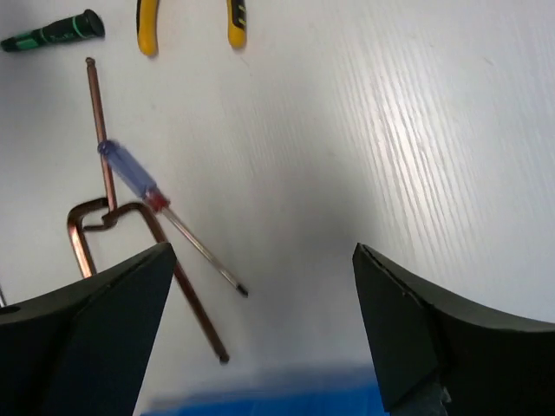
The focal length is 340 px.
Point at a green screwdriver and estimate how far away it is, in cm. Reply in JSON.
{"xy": [85, 25], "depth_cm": 25.8}
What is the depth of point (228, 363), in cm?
29.2
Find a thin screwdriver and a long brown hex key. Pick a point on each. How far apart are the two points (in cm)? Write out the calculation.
Thin screwdriver: pixel (120, 159), depth ≈ 27.7 cm
Long brown hex key: pixel (75, 229), depth ≈ 30.2 cm
Offset in the image plane ≈ 7.8 cm
Depth offset = 30.2 − 27.7 = 2.5 cm
Distance = √(offset in the image plane² + depth offset²) = √(7.8² + 2.5²) = 8.2 cm
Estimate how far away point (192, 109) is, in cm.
26.4
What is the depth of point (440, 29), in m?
0.217
